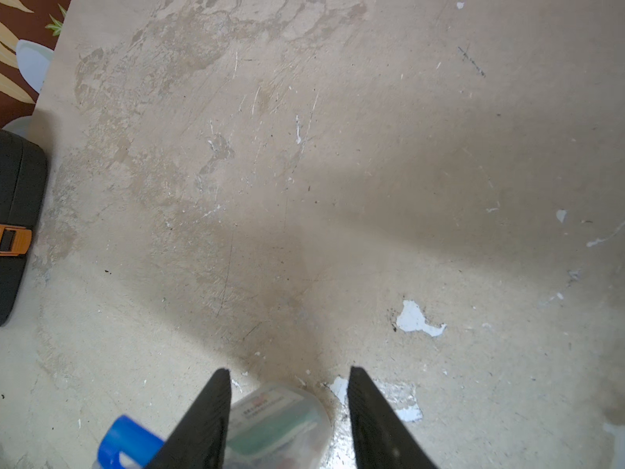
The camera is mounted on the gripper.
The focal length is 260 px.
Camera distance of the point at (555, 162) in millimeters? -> 191
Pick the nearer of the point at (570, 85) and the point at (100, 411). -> point at (570, 85)
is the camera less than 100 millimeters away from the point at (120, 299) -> no
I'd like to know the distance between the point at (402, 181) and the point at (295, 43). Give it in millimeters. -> 164
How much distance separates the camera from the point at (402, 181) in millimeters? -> 213
